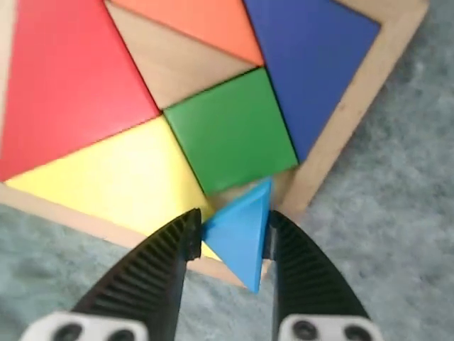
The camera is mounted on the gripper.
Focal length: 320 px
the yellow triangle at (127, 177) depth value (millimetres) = 128
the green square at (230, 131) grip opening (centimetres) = 3.8
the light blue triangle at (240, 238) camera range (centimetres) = 11.6
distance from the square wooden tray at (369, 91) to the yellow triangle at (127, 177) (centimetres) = 9.3
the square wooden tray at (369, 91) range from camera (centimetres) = 10.5
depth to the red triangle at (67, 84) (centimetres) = 11.3
